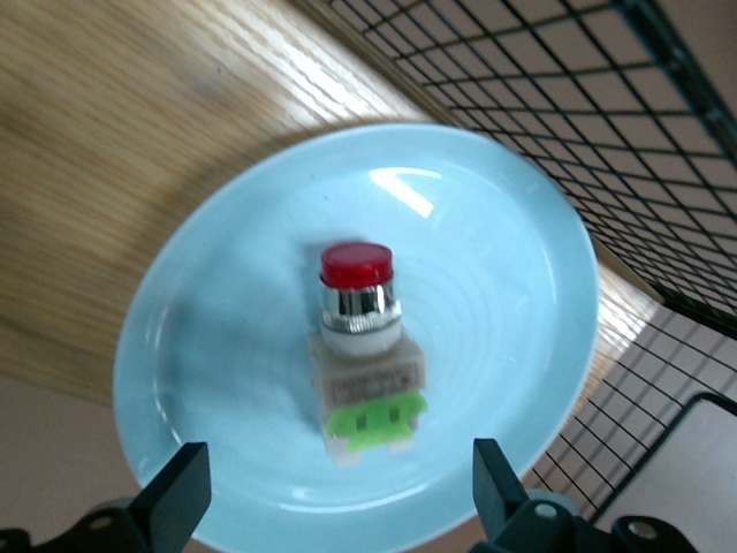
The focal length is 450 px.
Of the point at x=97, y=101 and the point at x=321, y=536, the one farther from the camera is the point at x=321, y=536.
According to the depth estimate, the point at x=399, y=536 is 20.6 cm from the camera.
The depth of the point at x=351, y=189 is 15.1 cm.
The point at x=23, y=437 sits 15.2 cm from the camera.
